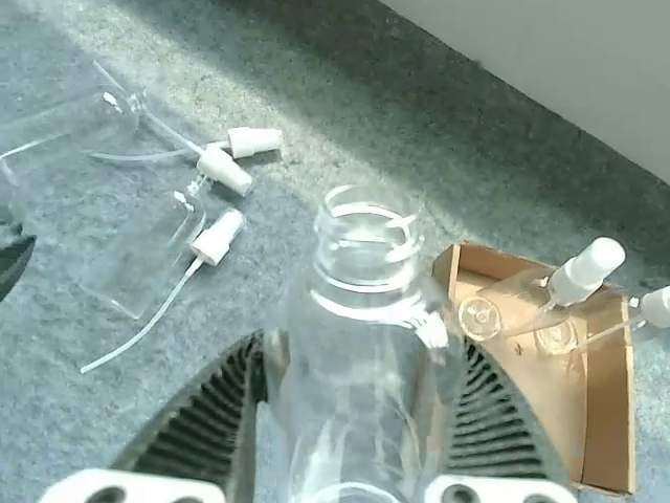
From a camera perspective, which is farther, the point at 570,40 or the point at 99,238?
the point at 570,40

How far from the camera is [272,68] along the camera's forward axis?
41.6 cm

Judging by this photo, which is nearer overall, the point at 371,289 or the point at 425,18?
the point at 371,289

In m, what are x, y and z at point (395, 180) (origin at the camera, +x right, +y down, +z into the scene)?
(0.042, -0.062, 0.410)

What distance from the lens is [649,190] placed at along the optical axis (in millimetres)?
477

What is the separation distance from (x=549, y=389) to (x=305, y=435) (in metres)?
0.33

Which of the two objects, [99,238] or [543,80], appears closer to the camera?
[99,238]

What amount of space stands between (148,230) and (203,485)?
29.8cm

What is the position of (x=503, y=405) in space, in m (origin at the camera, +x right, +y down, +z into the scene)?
(0.031, 0.031, 0.096)

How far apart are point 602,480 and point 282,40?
443 mm

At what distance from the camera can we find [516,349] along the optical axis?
384 millimetres

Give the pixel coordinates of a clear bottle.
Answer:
(360,313)

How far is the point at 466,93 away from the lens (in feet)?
1.51

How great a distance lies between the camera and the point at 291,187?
0.38m

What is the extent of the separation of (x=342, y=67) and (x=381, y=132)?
2.88 inches

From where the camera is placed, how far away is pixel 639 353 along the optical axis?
0.41 m

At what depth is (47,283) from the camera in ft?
1.03

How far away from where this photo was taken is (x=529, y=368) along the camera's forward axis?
382mm
